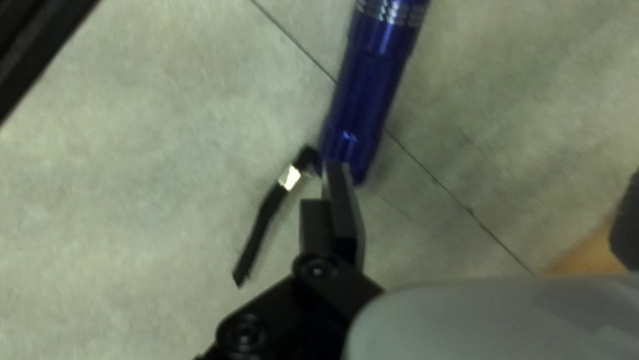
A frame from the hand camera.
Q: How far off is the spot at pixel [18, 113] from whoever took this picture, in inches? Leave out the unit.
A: 6.5
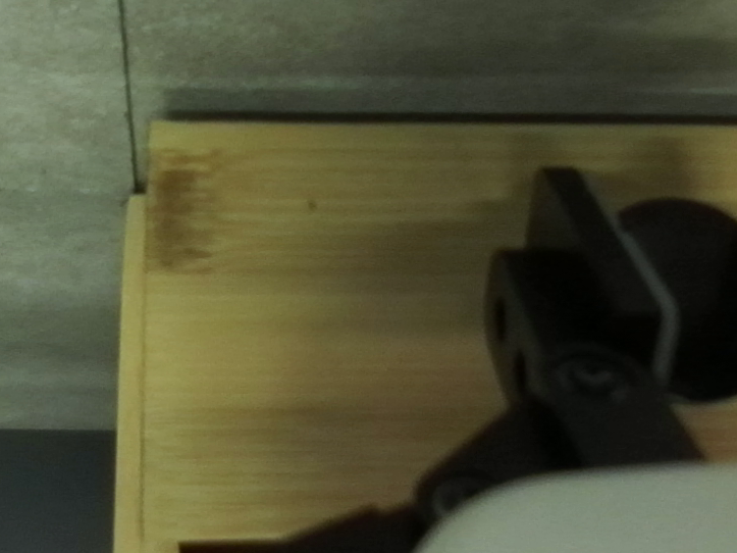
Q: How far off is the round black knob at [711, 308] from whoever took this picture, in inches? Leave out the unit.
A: 6.4
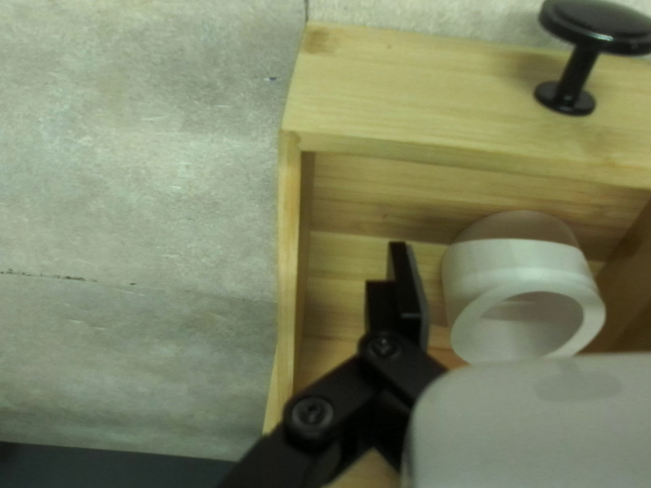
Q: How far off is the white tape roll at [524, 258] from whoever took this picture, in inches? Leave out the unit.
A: 7.5
